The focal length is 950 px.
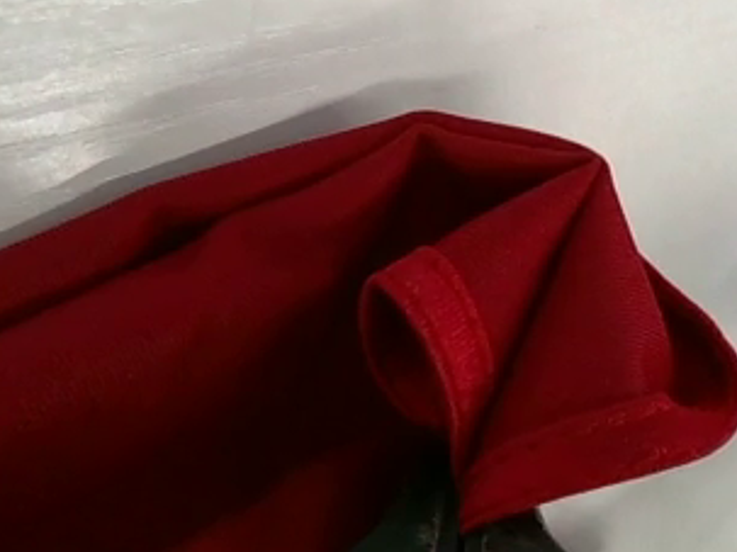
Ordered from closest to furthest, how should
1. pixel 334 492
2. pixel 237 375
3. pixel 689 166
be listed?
pixel 237 375 < pixel 334 492 < pixel 689 166

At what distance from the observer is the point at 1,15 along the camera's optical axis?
0.104 meters

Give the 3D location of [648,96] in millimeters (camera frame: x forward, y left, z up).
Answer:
(177, -53, 34)

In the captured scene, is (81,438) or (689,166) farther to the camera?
(689,166)

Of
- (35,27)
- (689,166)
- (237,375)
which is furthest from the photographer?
(689,166)

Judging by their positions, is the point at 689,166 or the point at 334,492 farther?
the point at 689,166

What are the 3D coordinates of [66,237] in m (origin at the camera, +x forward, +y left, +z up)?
(0.113, 0.033, 0.004)

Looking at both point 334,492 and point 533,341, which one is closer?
point 533,341

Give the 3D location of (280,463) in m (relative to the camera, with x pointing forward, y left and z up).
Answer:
(0.140, 0.012, -0.027)

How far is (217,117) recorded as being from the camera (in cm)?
12.3

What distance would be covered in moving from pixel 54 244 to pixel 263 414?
1.46 inches

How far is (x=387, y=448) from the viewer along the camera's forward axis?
15.1cm

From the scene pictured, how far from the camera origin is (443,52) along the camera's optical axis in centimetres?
14.2

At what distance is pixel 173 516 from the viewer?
0.131 meters

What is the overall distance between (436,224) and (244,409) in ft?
0.124

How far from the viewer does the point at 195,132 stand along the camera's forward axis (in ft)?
0.400

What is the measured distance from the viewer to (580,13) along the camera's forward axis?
0.157 m

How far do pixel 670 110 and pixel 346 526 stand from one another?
101 millimetres

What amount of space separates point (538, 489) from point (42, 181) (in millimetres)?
66

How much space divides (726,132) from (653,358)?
0.332 ft

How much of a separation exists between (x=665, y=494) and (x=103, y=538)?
173 millimetres

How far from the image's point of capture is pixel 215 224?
0.123 meters

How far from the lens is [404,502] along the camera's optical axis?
0.115 meters
